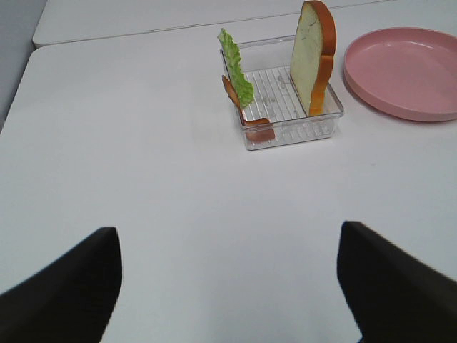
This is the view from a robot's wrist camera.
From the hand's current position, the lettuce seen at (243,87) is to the right.
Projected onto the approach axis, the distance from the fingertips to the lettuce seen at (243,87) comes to 40.7 cm.
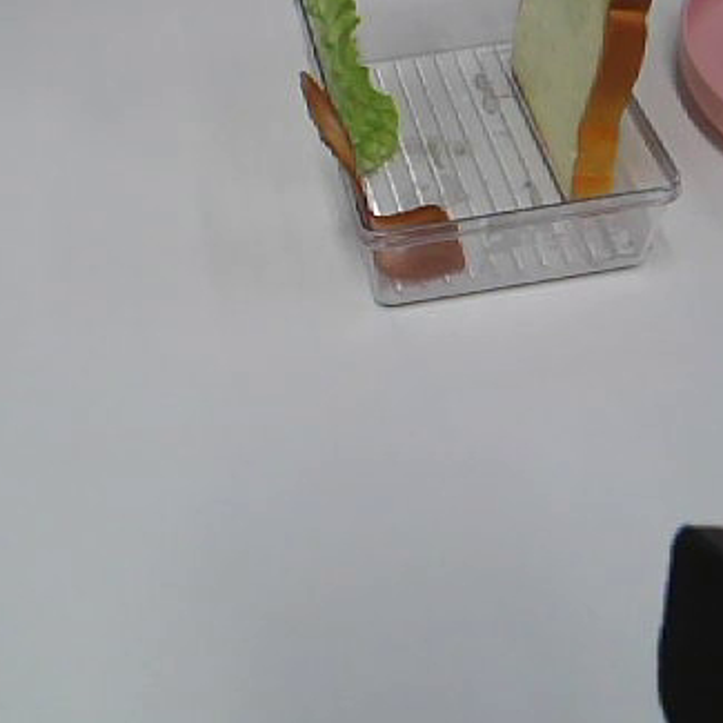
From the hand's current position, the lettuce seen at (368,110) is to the right.
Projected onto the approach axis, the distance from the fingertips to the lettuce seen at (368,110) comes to 41.2 cm.
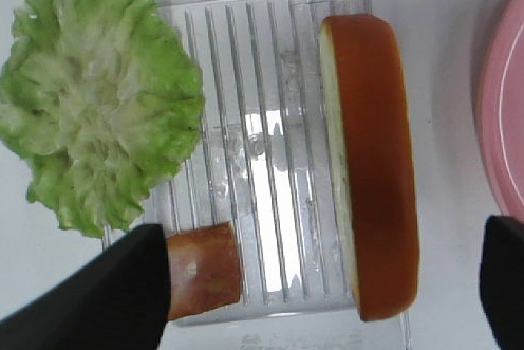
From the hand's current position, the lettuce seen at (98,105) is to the left.
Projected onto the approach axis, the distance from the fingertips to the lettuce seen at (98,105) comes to 11.9 cm.
